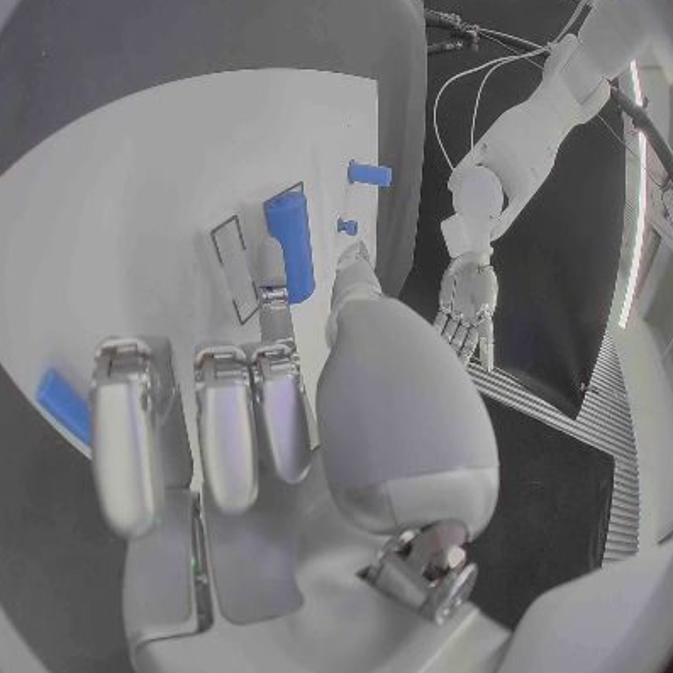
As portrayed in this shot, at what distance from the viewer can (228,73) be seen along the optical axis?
3.46 inches

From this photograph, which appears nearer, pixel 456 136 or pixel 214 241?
pixel 214 241

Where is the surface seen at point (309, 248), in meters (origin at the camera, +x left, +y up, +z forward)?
(0.019, 0.050, 0.156)

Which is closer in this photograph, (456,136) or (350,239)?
(350,239)

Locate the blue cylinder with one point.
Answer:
(287, 243)

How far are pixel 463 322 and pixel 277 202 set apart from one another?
0.347 meters

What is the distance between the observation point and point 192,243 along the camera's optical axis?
0.348ft

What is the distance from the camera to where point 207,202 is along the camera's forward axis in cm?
10.7

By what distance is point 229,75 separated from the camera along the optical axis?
3.50 inches

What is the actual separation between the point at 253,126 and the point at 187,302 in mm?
99

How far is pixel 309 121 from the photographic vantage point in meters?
0.155

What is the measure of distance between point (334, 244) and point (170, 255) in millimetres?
174

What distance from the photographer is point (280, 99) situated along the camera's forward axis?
12.5 cm

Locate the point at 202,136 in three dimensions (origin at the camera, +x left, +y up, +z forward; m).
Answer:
(0.071, 0.086, 0.090)

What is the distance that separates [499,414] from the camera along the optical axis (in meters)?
0.845

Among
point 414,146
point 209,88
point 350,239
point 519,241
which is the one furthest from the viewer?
point 519,241

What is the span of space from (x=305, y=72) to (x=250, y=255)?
0.445ft

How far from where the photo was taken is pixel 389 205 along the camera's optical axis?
39.4cm
